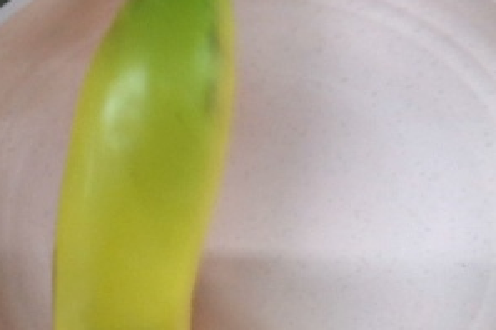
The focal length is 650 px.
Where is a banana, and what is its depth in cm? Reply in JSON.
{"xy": [141, 205], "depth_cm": 14.8}
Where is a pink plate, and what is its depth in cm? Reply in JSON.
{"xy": [420, 205], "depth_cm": 17.8}
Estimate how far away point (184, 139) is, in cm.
14.5
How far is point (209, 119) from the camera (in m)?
0.15
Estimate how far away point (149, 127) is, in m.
0.14
